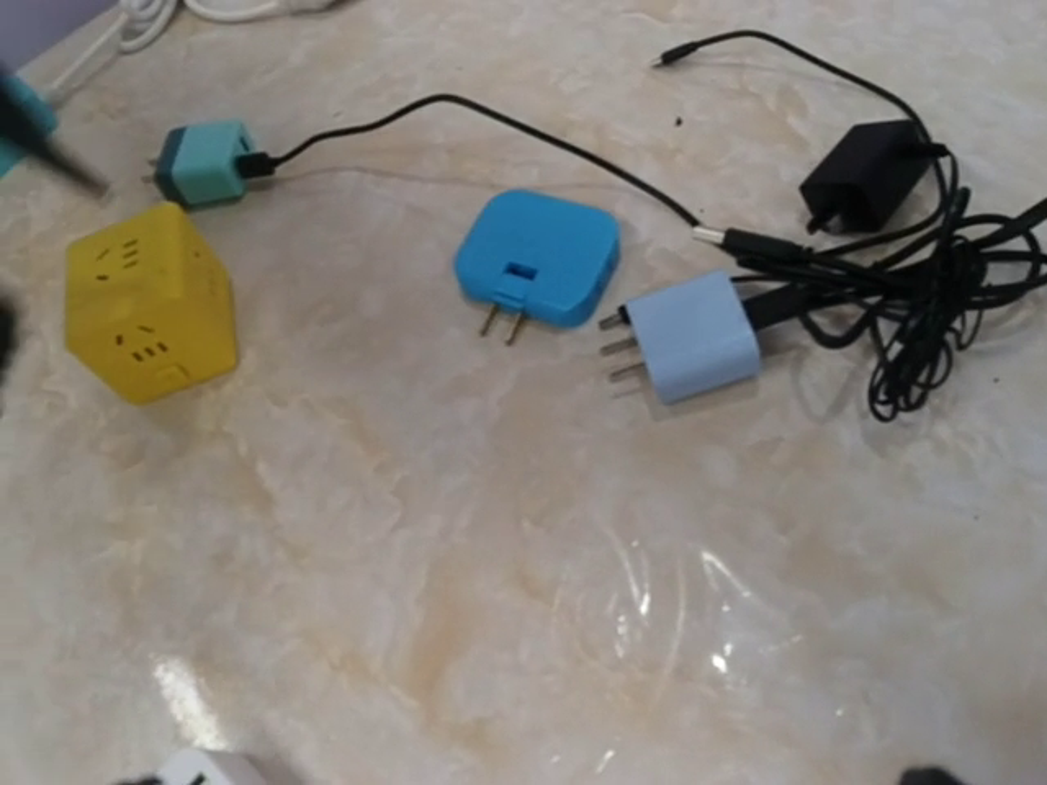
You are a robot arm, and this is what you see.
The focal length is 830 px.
The physical width of the teal charger near (540, 254) comes out to seven centimetres.
The teal charger near (540, 254) lies at roughly thirty-six centimetres from the camera.
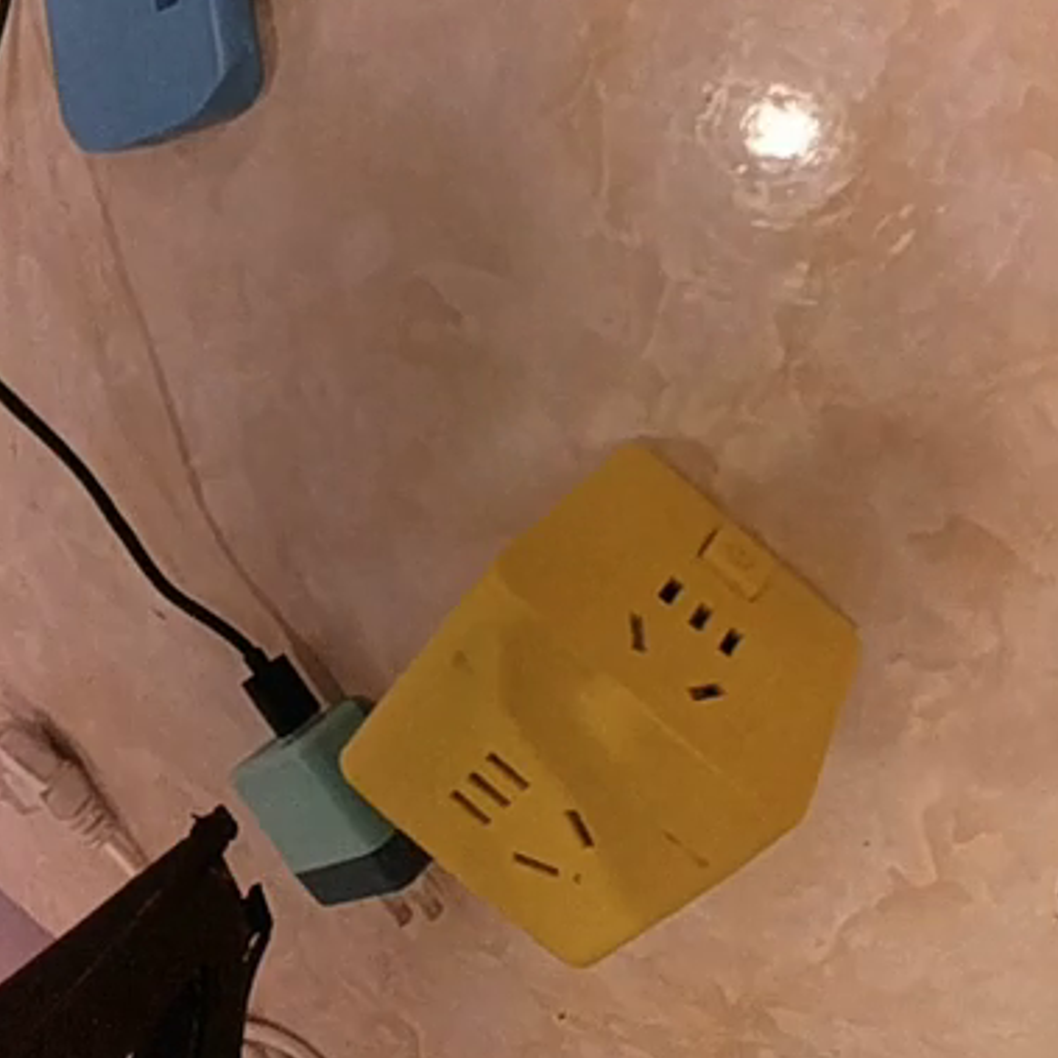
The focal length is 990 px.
The physical width of the yellow cube adapter comes out to six centimetres.
The yellow cube adapter lies at roughly thirteen centimetres from the camera.
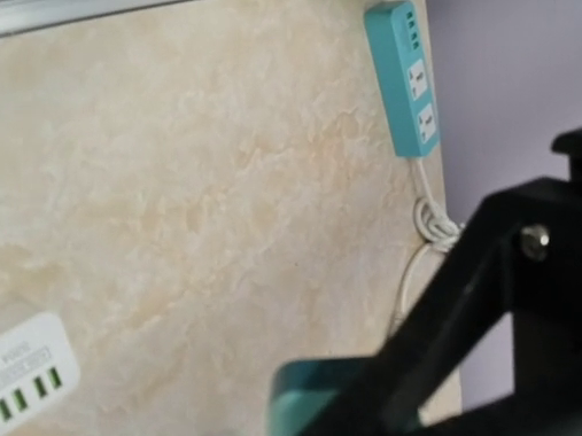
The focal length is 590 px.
The teal adapter lies at roughly fifty-four centimetres from the camera.
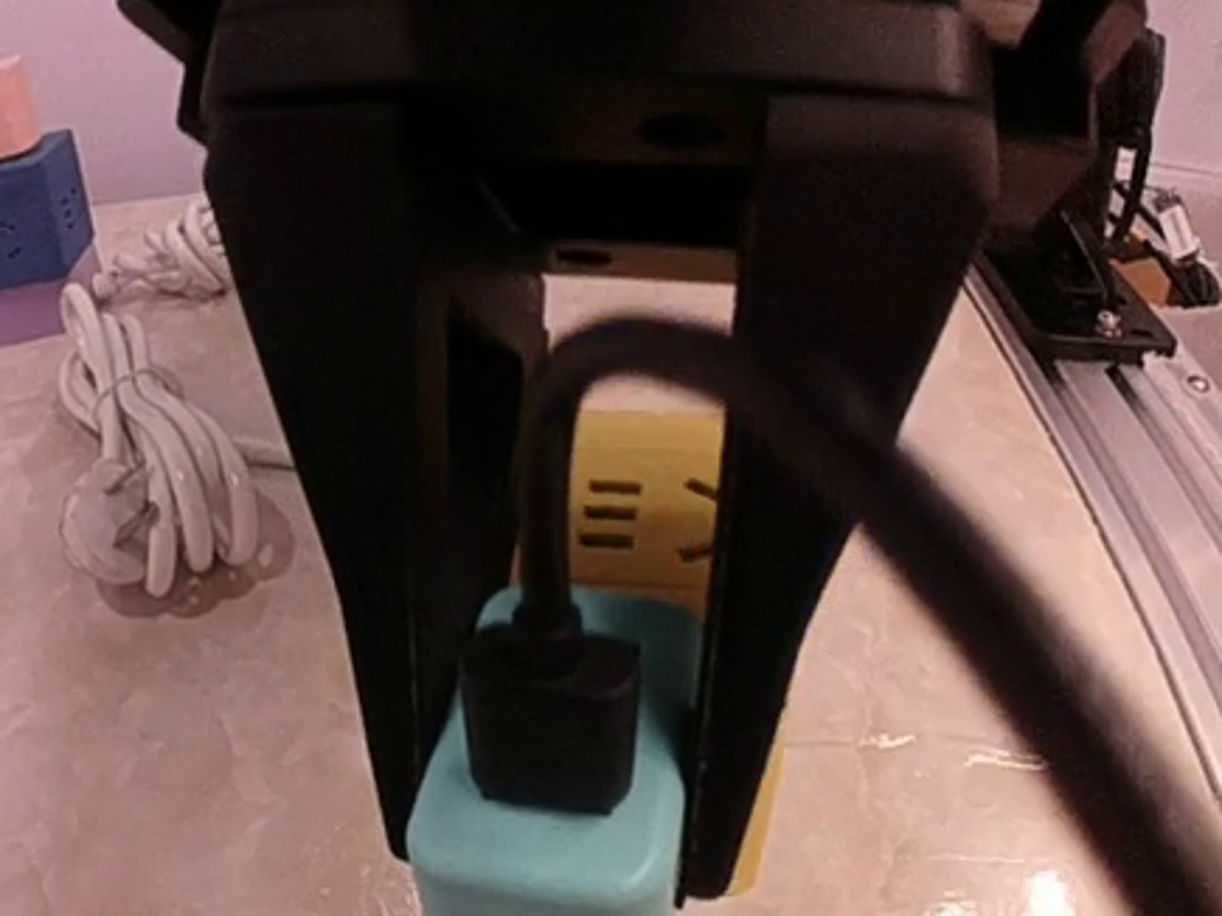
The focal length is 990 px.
The black connector near (546, 698) lies at roughly eight centimetres from the camera.
